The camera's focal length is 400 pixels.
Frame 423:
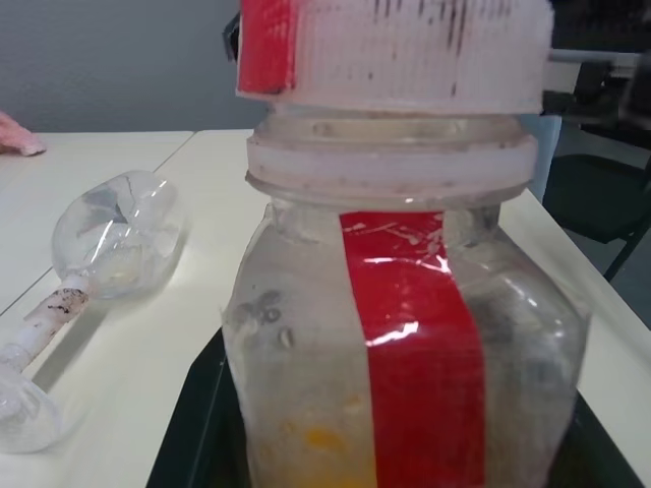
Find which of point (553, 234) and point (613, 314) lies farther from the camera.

I'd go with point (553, 234).

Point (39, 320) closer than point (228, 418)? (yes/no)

no

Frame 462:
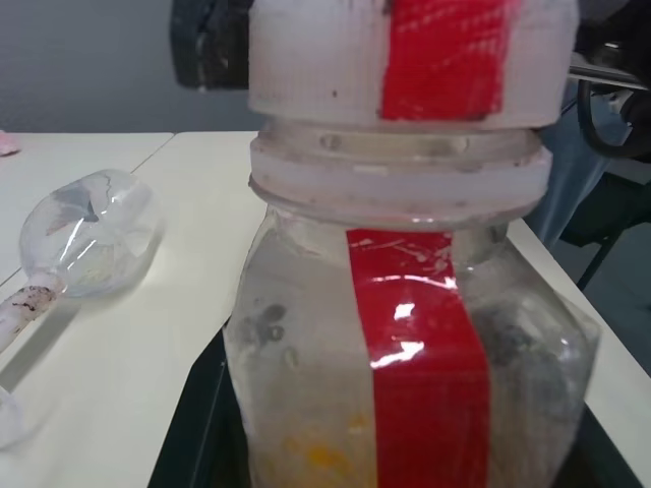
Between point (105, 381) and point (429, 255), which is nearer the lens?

Pretty sure it's point (429, 255).

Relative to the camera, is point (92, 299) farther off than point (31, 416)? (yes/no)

yes

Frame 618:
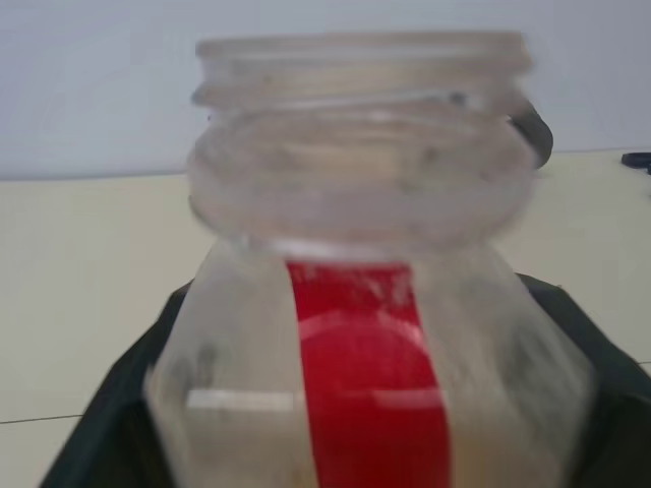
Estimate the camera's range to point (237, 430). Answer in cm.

Estimated at 9.5 centimeters.

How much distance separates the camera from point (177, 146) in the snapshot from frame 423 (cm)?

Roughly 55.4 centimeters from the viewpoint.

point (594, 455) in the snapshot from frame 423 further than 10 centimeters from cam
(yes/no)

no

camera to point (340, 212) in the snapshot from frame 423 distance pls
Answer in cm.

6.2 centimeters.

